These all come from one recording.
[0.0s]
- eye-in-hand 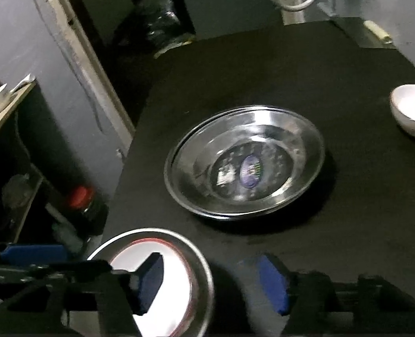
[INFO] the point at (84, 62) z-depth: 94.9cm
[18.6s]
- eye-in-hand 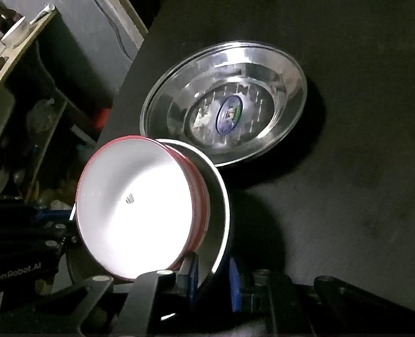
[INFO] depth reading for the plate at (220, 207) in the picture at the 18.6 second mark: 15.4cm
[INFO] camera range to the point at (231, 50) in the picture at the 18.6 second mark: 30.3cm
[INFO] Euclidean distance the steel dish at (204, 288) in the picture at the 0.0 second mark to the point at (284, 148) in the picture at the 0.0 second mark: 18.6cm
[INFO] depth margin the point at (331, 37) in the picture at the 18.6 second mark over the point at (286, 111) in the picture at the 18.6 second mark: 6.7cm
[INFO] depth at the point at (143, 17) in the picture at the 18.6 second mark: 104.3cm
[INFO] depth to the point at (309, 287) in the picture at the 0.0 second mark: 8.0cm
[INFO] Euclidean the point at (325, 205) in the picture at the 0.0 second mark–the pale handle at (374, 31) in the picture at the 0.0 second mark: 44.5cm
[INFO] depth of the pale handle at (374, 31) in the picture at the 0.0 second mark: 47.2cm
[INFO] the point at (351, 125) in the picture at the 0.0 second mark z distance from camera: 32.9cm
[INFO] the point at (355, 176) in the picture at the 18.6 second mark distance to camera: 21.8cm
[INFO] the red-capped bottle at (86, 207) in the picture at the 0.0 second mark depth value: 125.7cm
